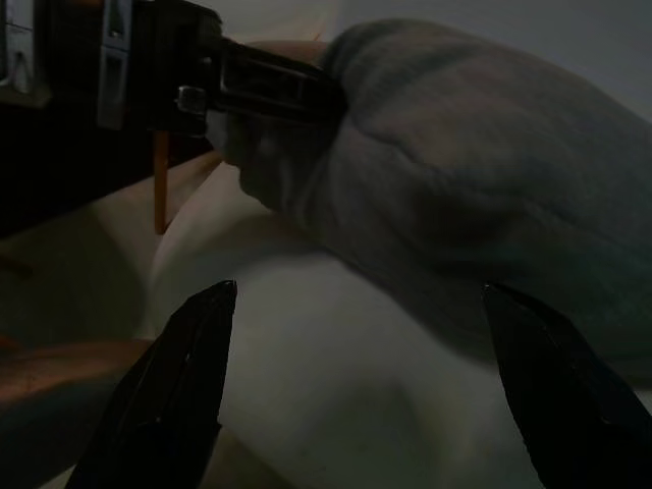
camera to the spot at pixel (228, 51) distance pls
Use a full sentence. Measured from the camera, the spot at pixel (228, 51) is 18.2 cm away.
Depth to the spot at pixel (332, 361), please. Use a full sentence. The spot at pixel (332, 361) appears at a camera distance of 28.6 cm.
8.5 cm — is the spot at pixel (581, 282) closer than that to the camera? No
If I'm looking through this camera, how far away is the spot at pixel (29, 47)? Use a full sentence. The spot at pixel (29, 47) has a depth from the camera of 16.4 cm.
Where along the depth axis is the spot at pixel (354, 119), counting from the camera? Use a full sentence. From the look of it, the spot at pixel (354, 119) is 19.0 cm from the camera.
